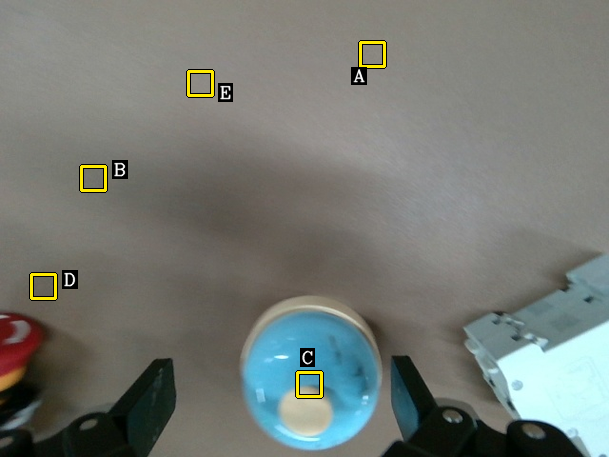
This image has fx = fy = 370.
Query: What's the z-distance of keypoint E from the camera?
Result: approx. 6.4 inches
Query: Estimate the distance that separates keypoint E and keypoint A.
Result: approx. 3.0 inches
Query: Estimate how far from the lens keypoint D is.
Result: approx. 7.0 inches
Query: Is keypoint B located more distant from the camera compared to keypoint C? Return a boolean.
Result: true
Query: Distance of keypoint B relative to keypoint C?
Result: approx. 5.3 inches
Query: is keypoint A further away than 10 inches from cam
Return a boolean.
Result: false
